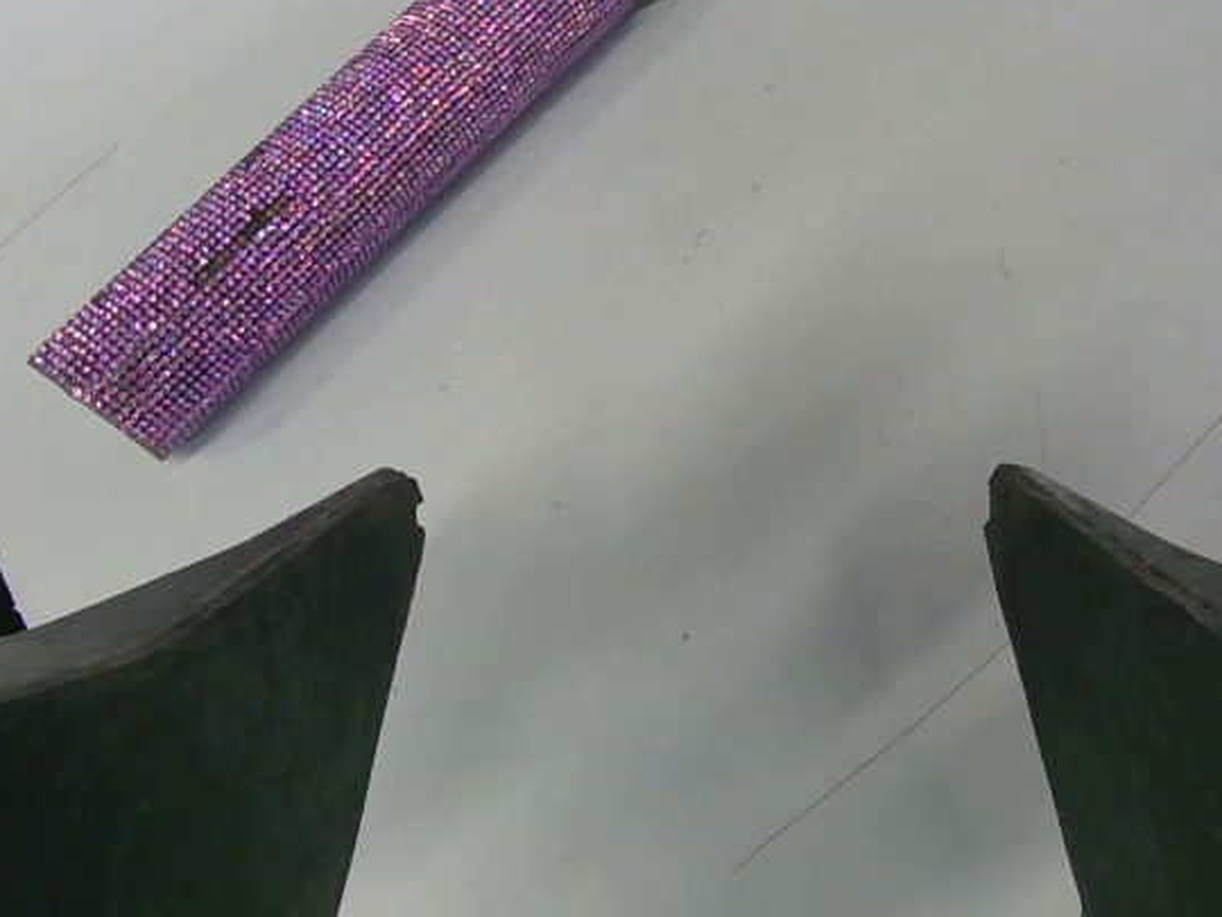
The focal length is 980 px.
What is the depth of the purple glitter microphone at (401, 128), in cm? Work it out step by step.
Real size ≈ 3.7 cm
Edge pixels: (344, 68), (450, 179)
Size in pixels = sqrt((450 - 344)^2 + (179 - 68)^2) = 153 px
Distance from the camera = focal length * real size / size in pixels = 980 * 3.7 / 153 = 23.7 cm
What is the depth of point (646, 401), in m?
0.244
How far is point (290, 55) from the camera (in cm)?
29.9
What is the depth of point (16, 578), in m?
0.221
